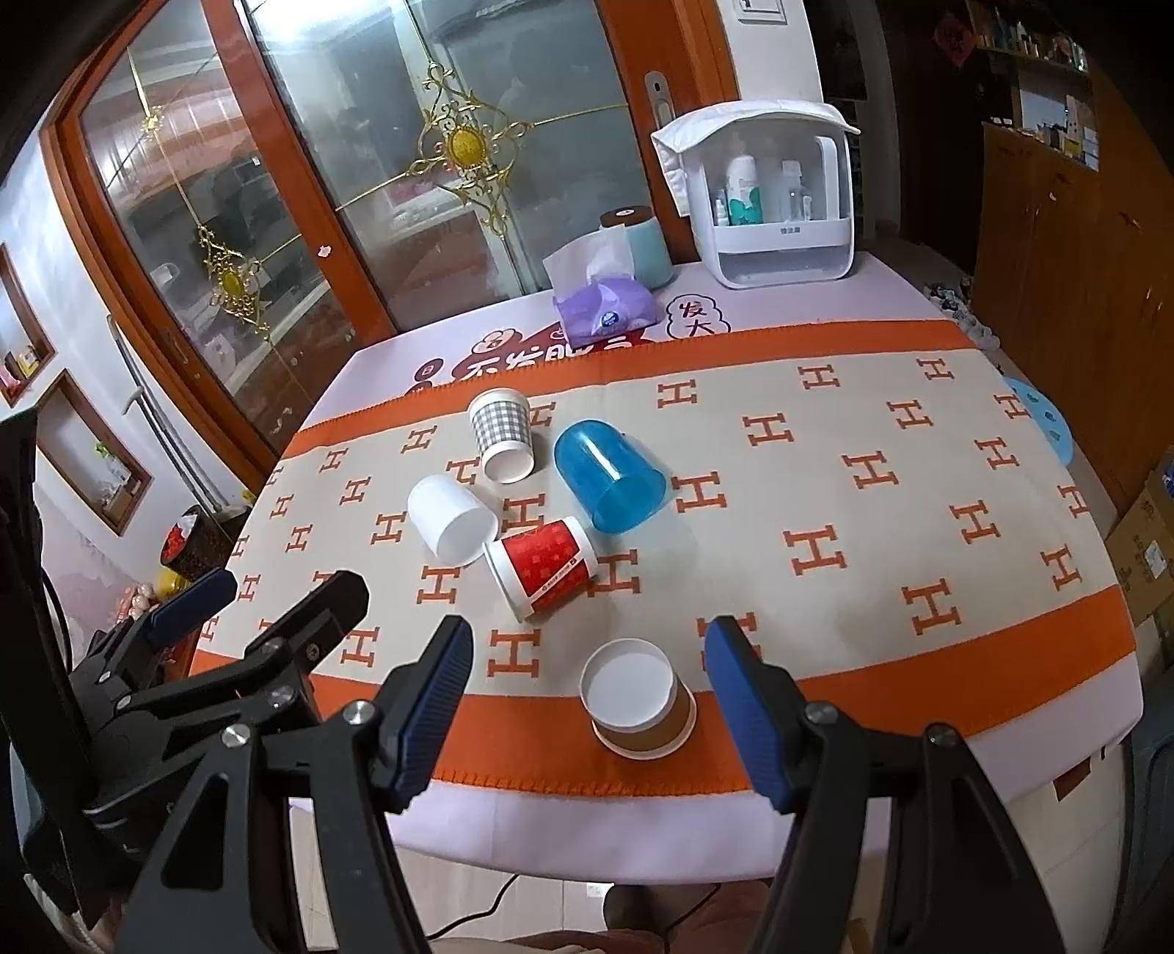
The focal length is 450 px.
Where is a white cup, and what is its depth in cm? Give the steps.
Position in the image: (450, 518)
Endpoints: (425, 543), (472, 494)
Size in the image = √((472 - 425)² + (543 - 494)²) = 68 px
Physical size ≈ 6.4 cm
Distance = focal length × physical size / size in the image = 450 × 6.4 / 68 = 42.4 cm
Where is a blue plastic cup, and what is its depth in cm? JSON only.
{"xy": [605, 472], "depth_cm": 36.9}
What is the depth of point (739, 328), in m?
0.560
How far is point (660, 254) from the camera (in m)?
0.648
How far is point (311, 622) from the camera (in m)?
0.114
